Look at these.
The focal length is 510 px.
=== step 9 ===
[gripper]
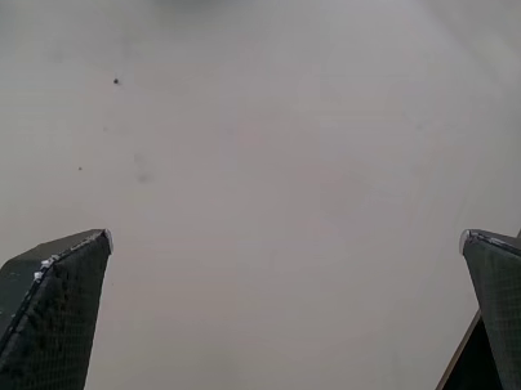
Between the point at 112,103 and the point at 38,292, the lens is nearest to the point at 38,292.
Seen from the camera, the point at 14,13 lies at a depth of 0.182 m.
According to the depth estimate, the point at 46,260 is 0.073 m from the camera.
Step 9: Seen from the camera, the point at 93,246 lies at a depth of 0.091 m.
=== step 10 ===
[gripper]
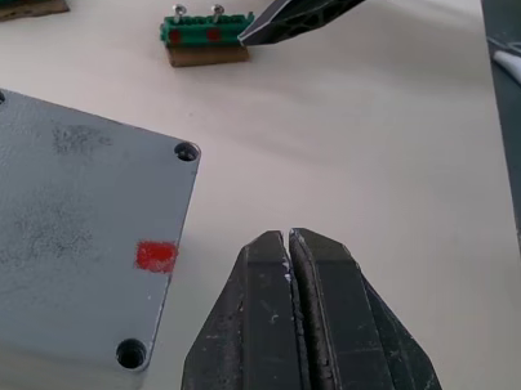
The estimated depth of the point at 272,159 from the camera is 0.240 m.
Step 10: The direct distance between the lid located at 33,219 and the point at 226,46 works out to 0.163 m.
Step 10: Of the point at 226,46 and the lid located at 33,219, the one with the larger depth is the point at 226,46.
